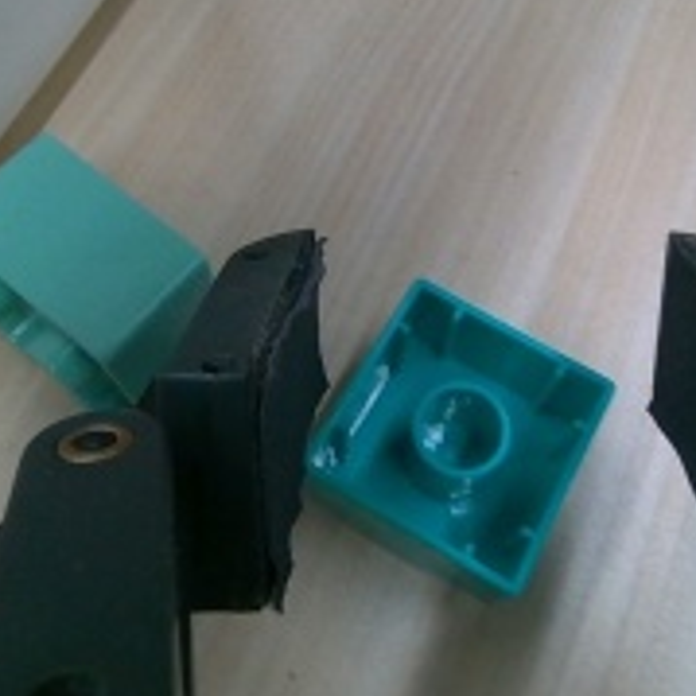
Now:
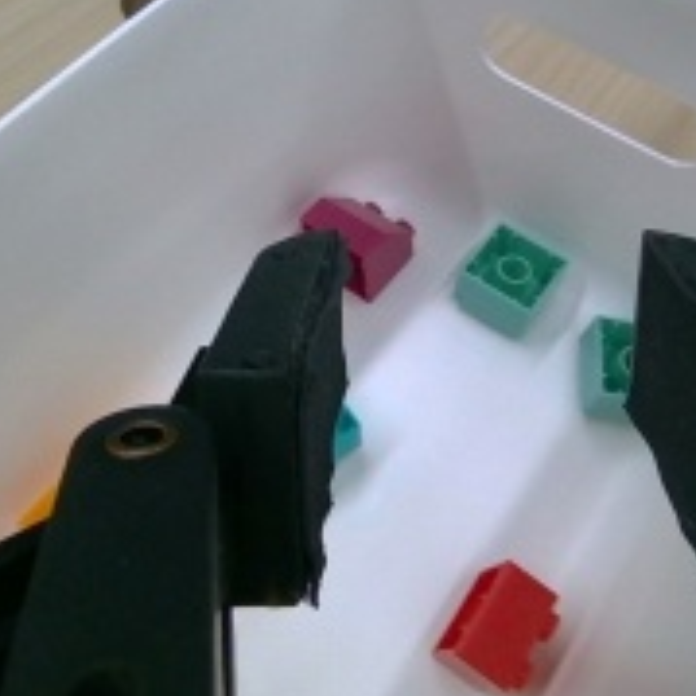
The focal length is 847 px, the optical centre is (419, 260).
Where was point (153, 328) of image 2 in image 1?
out of view
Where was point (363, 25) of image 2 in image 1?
out of view
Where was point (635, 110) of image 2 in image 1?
out of view
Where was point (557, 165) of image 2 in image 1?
out of view
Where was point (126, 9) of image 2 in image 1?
out of view
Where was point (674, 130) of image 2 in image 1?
out of view
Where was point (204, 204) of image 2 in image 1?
out of view
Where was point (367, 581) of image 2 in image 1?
out of view
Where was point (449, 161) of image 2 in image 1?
out of view
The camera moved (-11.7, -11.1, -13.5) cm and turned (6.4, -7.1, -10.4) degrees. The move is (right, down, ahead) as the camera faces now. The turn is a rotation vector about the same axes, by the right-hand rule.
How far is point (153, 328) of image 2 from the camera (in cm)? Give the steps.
Match in image 1: out of view, so can't triangulate
Estimated depth ≈ 28.5 cm
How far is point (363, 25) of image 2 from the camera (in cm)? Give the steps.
Match in image 1: out of view, so can't triangulate
Estimated depth ≈ 28.6 cm
